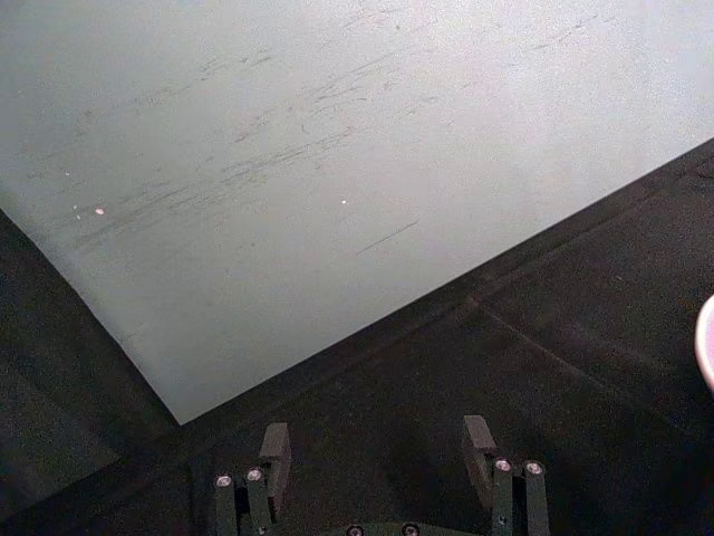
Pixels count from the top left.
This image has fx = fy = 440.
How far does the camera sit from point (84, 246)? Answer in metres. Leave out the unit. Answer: 0.607
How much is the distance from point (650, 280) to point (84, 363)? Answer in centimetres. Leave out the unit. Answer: 66.4
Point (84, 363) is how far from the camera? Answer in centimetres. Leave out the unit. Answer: 58.7
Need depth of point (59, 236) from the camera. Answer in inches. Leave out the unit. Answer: 23.4
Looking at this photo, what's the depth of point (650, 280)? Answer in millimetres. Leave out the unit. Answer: 363
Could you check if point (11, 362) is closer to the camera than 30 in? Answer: yep
